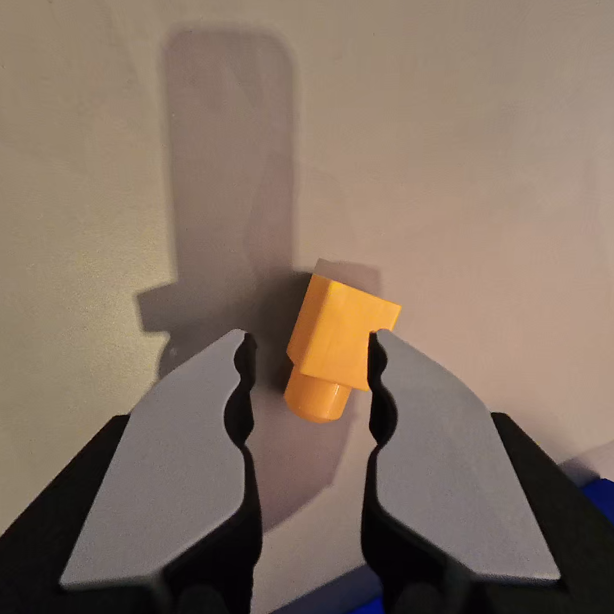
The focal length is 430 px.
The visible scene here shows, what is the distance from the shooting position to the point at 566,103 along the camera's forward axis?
208mm

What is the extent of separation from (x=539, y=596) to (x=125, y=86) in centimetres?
19.0

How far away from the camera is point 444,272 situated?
0.680ft

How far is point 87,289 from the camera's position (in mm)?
173

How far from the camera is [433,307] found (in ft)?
0.69

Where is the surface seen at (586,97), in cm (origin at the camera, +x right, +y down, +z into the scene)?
(12.9, -9.5, 20.9)

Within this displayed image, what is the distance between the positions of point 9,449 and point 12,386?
2.8 cm

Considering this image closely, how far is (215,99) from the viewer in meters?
0.17

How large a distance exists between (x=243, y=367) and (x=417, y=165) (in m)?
0.13

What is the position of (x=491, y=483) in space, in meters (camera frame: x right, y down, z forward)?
(0.034, 0.032, 0.073)

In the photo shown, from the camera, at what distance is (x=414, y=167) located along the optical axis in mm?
196

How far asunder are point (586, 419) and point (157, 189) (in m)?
0.26

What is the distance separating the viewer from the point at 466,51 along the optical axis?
0.636ft

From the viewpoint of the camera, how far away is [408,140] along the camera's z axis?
19.4 cm

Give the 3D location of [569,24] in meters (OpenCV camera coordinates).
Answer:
(0.115, -0.121, 0.202)

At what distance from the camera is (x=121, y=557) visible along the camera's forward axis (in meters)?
0.06
